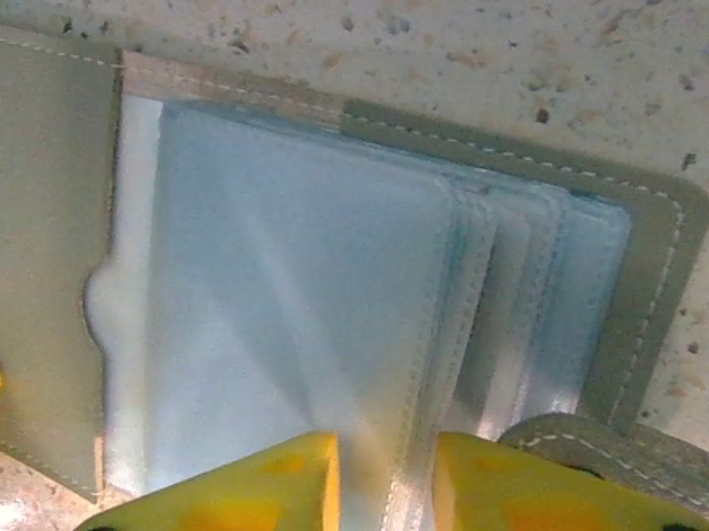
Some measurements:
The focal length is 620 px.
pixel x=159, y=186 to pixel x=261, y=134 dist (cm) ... 2.5
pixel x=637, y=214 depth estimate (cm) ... 9.2
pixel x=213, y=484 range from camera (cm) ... 7.5
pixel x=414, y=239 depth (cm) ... 9.9
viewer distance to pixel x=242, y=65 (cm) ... 10.9
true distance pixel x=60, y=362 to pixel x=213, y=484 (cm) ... 8.5
